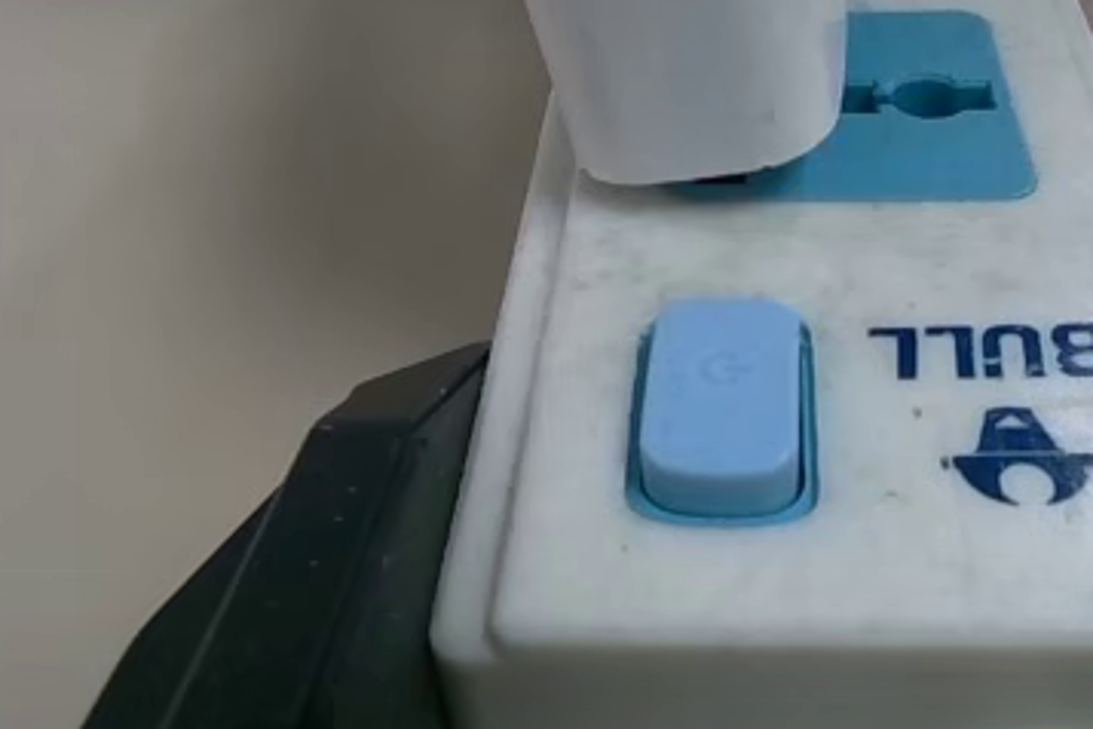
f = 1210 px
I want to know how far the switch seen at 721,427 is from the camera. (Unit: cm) 8.1 centimeters
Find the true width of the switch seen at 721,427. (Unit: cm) 1.1 centimeters
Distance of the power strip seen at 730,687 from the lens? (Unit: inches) 3.0 inches
